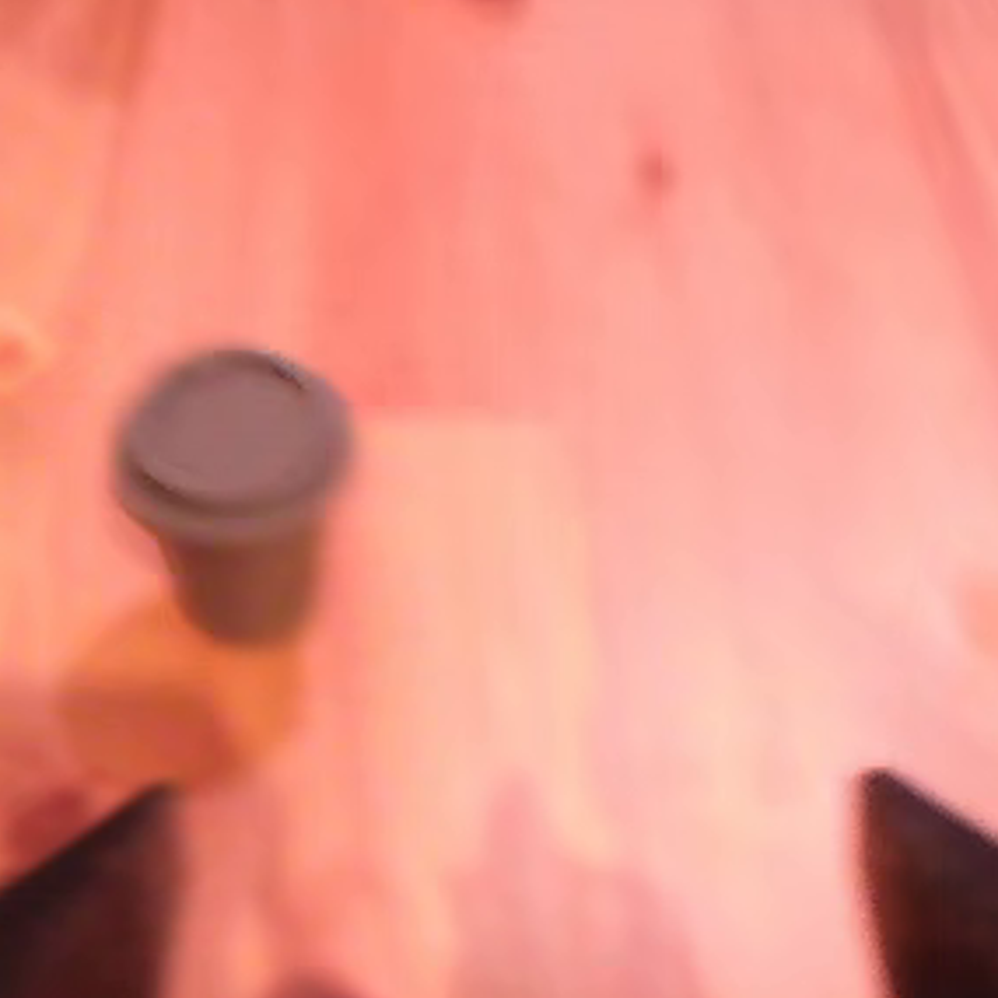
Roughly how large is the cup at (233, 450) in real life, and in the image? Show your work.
Physical size ≈ 4.3 cm
Edges: (193, 618), (257, 353)
Size in the image = sqrt((257 - 193)^2 + (618 - 353)^2) = 273 px
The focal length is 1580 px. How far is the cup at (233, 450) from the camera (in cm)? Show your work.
Distance = focal length * physical size / size in the image = 1580 * 4.3 / 273 = 24.9 cm
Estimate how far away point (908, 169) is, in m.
0.34
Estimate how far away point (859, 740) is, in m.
0.24
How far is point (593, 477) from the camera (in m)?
0.28
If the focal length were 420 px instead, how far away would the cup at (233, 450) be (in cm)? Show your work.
Distance = focal length * physical size / size in the image = 420 * 4.3 / 273 = 6.6 cm
